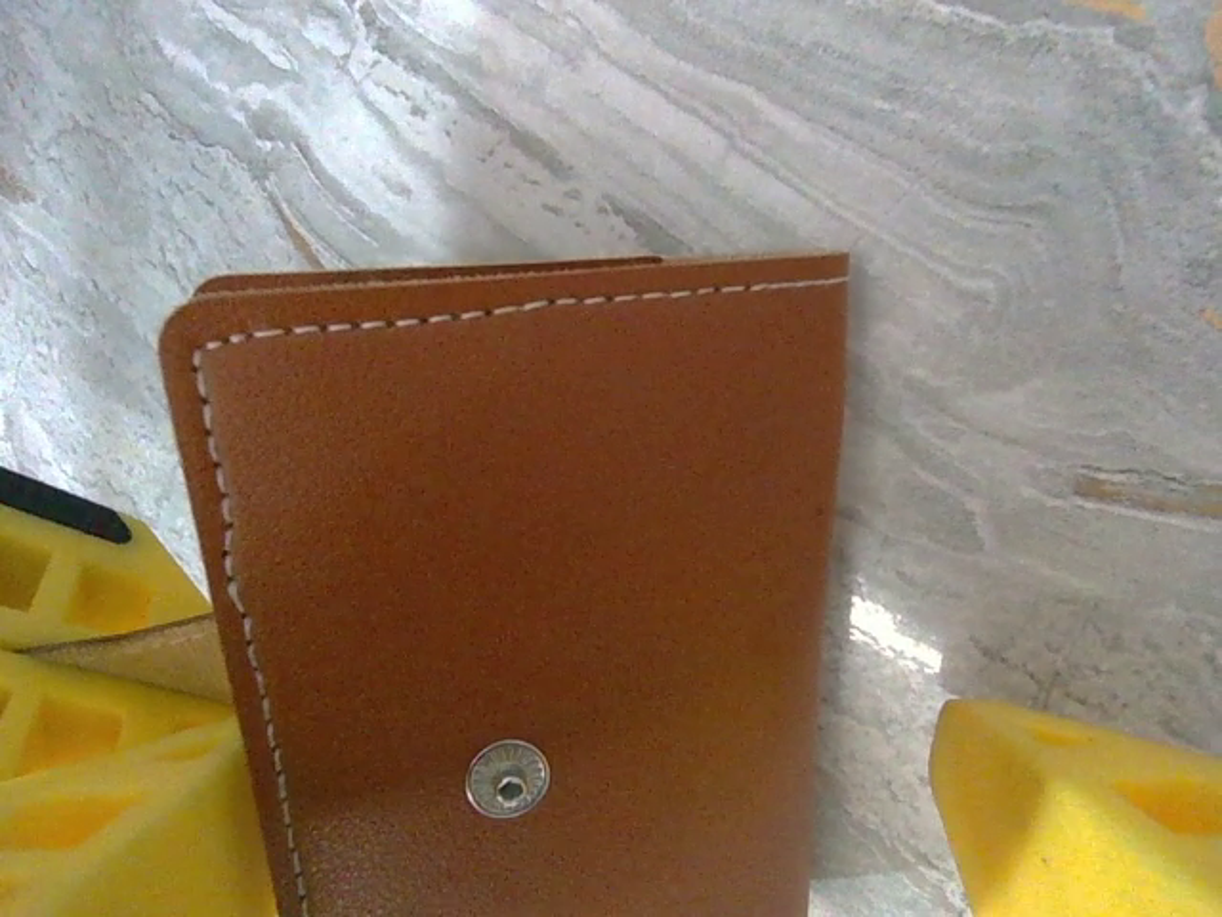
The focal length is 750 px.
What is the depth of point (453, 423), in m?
0.071
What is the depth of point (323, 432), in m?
0.067
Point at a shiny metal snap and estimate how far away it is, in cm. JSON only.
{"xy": [510, 776], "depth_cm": 8.3}
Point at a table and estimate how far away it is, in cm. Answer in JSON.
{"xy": [764, 134], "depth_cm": 9.4}
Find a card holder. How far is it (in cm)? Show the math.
Position in the image: (575, 537)
Edge pixels: (210, 585), (823, 585)
Span in pixels = 823 - 210 = 613 px
Physical span: about 6.7 cm
Distance from the camera = focal length * physical span / span in pixels = 750 * 6.7 / 613 = 8.2 cm
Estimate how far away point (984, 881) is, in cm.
8.3
